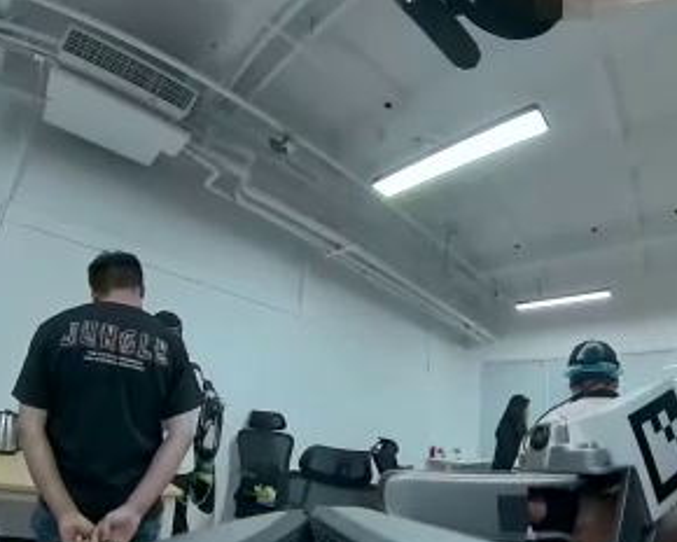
[request] The point at column 379, row 181 is it farther from camera than the point at column 615, row 267? Write 1 for yes and 0 for no.
[reply] 0
[request] Give me the depth of the black T-shirt at column 106, row 402. [feet]
[reply] 2.5 ft
[request] Tell which is farther away: the point at column 71, row 101 or the point at column 208, row 269.
[reply] the point at column 208, row 269
[request] is the point at column 526, row 349 further away than 10 ft from cam
Write 1 for yes and 0 for no.
[reply] 1
